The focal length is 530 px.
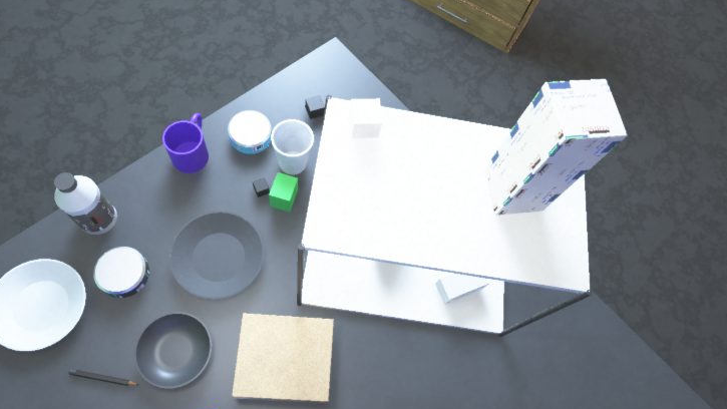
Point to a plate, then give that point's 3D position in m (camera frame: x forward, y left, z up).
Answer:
(217,255), at (0.978, 0.268, -0.093)

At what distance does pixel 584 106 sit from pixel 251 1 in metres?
2.17

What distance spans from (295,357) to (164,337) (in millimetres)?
231

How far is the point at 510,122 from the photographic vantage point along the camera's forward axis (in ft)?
7.61

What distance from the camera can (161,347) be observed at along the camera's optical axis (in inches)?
35.64

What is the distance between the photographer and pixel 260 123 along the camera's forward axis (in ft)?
3.48

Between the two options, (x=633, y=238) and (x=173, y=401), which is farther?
(x=633, y=238)

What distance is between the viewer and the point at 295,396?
85.3cm

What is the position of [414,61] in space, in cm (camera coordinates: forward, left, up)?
(238.7, -23.0, 64.2)

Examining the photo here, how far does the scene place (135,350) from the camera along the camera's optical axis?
2.877 ft

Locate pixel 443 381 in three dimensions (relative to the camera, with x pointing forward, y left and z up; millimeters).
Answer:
(942, -142, -312)

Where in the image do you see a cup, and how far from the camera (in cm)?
[292,142], 105.5 cm

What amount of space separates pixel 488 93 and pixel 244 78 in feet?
3.51

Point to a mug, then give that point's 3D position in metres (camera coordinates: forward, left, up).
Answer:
(187, 141), at (1.060, 0.351, 0.125)

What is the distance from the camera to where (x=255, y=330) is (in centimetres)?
88.6

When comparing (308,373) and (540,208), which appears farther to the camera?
(308,373)

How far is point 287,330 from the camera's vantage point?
892 millimetres

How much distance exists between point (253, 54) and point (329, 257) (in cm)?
155.9

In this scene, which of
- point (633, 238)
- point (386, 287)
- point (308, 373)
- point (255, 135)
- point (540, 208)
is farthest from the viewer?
point (633, 238)

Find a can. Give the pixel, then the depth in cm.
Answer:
(121,272), 91.6 cm

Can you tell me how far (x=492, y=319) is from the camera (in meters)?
0.98
